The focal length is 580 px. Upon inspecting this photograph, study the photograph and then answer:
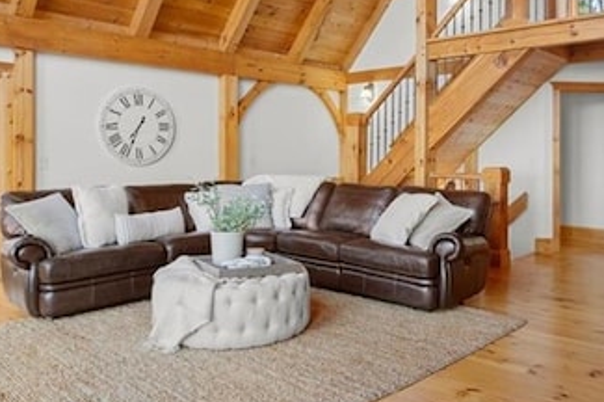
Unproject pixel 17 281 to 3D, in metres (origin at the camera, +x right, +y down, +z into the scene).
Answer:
(-2.01, 0.56, 4.48)

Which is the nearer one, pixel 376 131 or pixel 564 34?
pixel 564 34

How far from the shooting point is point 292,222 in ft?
19.3

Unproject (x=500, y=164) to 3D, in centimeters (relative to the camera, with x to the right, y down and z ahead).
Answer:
(262, -48, 736)

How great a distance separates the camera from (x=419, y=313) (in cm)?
426

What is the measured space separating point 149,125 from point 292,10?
244 centimetres

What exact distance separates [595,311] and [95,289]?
371cm

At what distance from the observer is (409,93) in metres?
7.33

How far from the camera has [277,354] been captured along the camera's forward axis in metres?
3.49

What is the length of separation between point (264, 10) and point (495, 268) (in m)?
4.25

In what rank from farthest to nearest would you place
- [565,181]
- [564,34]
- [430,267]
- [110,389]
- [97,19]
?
[565,181], [97,19], [564,34], [430,267], [110,389]

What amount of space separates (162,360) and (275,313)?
26.7 inches

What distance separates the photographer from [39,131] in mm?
5985

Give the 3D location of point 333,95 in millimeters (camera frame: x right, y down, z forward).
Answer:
(507, -1630, 8846)

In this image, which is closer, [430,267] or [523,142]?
[430,267]

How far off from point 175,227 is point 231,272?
5.87 feet

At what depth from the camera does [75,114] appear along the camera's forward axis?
6.22 meters

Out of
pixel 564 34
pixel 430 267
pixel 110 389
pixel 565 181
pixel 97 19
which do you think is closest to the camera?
pixel 110 389

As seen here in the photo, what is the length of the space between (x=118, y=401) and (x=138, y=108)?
4273mm

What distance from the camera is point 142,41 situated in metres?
6.51

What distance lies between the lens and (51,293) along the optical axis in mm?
4361

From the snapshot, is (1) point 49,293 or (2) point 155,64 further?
(2) point 155,64

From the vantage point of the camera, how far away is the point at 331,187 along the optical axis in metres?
5.89
